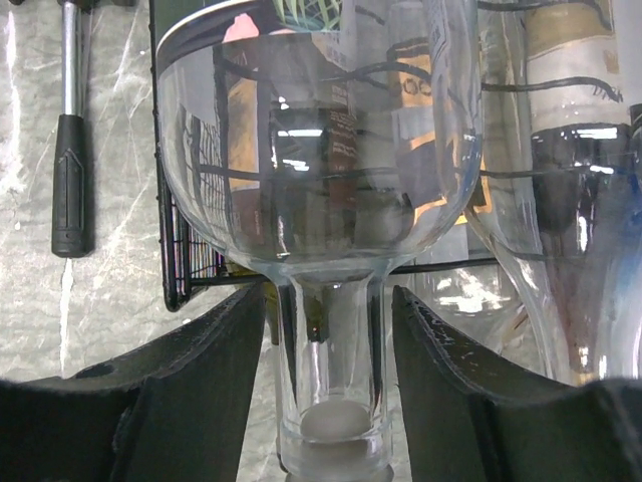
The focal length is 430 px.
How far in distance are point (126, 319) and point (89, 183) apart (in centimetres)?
8.5

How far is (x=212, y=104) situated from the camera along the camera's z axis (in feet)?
0.358

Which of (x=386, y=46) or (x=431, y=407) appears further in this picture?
(x=386, y=46)

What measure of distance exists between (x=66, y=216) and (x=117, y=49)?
4.16 inches

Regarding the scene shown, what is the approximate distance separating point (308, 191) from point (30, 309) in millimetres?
230

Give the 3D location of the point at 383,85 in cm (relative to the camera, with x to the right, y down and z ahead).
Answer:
(1.6, -3.9, 10.9)

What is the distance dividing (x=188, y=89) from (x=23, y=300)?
0.711ft

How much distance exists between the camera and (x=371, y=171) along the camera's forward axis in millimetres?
110

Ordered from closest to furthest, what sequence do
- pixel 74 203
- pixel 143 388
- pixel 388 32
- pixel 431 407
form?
1. pixel 143 388
2. pixel 431 407
3. pixel 388 32
4. pixel 74 203

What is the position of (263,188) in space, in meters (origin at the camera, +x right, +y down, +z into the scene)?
(-0.014, -0.013, 0.110)

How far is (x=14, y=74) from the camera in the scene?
26.0cm

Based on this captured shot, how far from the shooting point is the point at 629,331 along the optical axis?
131mm

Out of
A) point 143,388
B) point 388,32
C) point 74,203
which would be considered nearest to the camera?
point 143,388

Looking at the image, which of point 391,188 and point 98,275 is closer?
point 391,188

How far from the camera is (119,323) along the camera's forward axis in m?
0.268

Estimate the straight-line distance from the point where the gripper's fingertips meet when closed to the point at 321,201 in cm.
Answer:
4.9

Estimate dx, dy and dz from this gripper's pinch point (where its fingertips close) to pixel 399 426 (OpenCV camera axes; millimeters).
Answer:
(51, 107, 141)

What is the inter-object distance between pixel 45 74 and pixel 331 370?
10.01 inches

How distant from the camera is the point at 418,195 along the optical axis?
11.5cm

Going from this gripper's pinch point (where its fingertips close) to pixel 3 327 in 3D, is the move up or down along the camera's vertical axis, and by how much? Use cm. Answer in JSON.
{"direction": "down", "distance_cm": 3.2}

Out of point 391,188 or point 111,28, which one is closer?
point 391,188

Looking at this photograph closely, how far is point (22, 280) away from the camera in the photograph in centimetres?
26.0

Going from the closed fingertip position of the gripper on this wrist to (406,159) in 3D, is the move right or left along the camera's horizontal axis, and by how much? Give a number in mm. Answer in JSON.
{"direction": "right", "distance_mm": 20}

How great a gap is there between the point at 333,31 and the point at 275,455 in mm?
261

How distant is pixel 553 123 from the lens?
0.583 ft

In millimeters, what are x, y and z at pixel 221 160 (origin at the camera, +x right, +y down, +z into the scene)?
(-25, -20, 111)

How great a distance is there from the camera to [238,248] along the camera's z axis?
0.116 m
